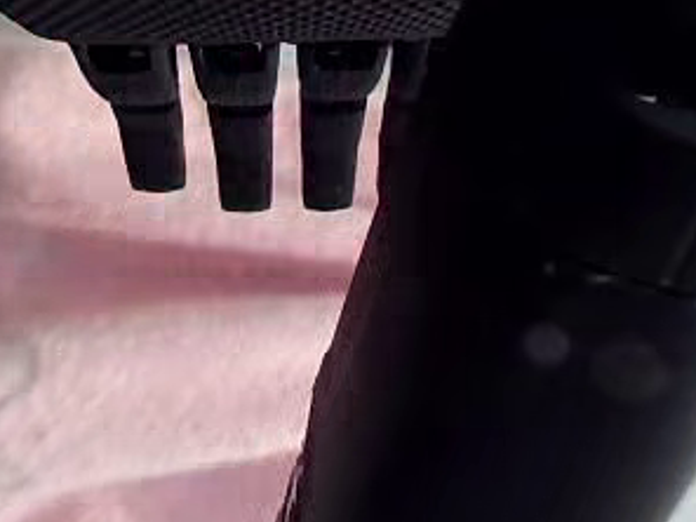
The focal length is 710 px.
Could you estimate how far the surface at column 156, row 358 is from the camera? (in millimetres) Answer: approx. 253 mm
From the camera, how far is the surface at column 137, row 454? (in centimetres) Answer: approx. 27.0 cm
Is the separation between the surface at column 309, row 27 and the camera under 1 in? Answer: no
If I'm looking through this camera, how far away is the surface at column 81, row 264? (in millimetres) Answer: approx. 271 mm
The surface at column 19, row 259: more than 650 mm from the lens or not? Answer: no
